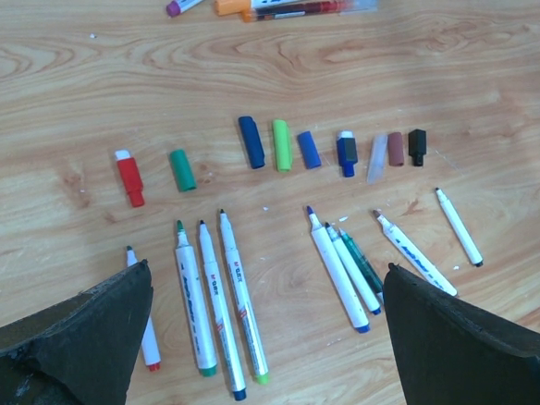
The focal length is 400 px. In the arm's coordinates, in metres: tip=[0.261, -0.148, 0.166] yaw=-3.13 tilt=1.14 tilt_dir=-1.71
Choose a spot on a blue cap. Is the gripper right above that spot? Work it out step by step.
Blue cap: at (312, 159)
Spot straight below the gripper: (203, 293)
Offset right in the picture ≈ 0.084 m
Offset up in the picture ≈ 0.113 m
Picture right, in the arm's axes = (cos(yaw), sin(yaw)) = (cos(-3.13), sin(-3.13)) = (-1.000, -0.012)
Picture up, in the arm's axes = (-sin(yaw), cos(yaw)) = (0.012, -1.000)
Move = offset right · picture right + offset up · picture up = 0.084 · (-1.000, -0.012) + 0.113 · (0.012, -1.000) = (-0.083, -0.114) m
Goal = tip + move = (0.261, -0.148) + (-0.083, -0.114) = (0.178, -0.262) m
Distance to move = √((-0.083)² + (-0.114)²) = 0.141 m
Lined up (within 0.02 m)? 0.141 ≥ 0.02, so no
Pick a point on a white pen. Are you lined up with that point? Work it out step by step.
White pen: at (450, 213)
Spot straight below the gripper: (203, 293)
Offset right in the picture ≈ 0.229 m
Offset up in the picture ≈ 0.081 m
Picture right, in the arm's axes = (cos(yaw), sin(yaw)) = (cos(-3.13), sin(-3.13)) = (-1.000, -0.012)
Picture up, in the arm's axes = (-sin(yaw), cos(yaw)) = (0.012, -1.000)
Move = offset right · picture right + offset up · picture up = 0.229 · (-1.000, -0.012) + 0.081 · (0.012, -1.000) = (-0.228, -0.084) m
Goal = tip + move = (0.261, -0.148) + (-0.228, -0.084) = (0.033, -0.232) m
Distance to move = √((-0.228)² + (-0.084)²) = 0.243 m
Lined up (within 0.02 m)? 0.243 ≥ 0.02, so no
